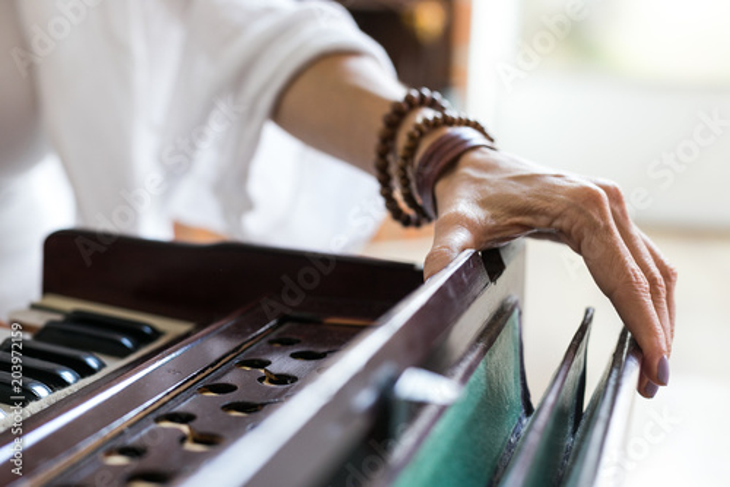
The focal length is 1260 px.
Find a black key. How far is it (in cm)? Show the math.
Pixel: (86, 338)
Endpoints: (35, 334), (137, 347)
Apparent size = √((137 - 35)² + (347 - 334)²) = 103 px
Physical size ≈ 5.5 cm
Distance from the camera = focal length × physical size / apparent size = 1260 × 5.5 / 103 = 67.3 cm
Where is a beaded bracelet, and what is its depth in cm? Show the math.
Pixel: (390, 144)
Endpoints: (390, 214), (413, 89)
Apparent size = √((413 - 390)² + (214 - 89)²) = 127 px
Physical size ≈ 8.0 cm
Distance from the camera = focal length × physical size / apparent size = 1260 × 8.0 / 127 = 79.4 cm
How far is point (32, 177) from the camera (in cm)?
99.9
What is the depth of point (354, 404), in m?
0.454
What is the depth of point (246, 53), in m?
0.898
